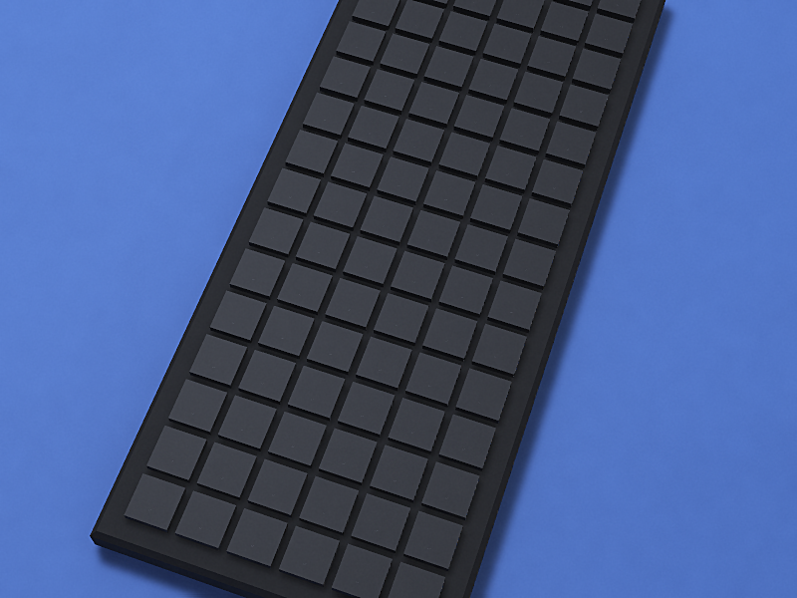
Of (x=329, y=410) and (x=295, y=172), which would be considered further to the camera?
(x=295, y=172)

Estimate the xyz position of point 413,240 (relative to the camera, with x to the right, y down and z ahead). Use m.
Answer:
(0.006, -0.022, 0.521)

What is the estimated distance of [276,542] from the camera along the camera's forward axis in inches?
18.41

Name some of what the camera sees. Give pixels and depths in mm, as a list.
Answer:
- keyboard (386, 303): 509 mm

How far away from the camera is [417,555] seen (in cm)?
46.6

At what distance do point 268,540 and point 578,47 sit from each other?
242 mm

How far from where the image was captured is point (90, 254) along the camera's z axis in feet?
1.761

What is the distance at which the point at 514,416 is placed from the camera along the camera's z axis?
1.616ft

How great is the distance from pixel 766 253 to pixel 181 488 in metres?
0.244

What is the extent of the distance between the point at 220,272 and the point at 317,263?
37mm

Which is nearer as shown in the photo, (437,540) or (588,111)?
(437,540)

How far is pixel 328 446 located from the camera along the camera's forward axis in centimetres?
48.4

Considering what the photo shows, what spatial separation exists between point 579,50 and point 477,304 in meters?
0.127

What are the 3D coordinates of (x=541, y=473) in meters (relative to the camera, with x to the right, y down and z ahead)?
(0.052, 0.063, 0.498)

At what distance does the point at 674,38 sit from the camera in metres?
0.587

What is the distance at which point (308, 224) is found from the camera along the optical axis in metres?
0.528

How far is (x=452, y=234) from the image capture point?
52.3 cm

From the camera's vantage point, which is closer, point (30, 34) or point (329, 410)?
point (329, 410)
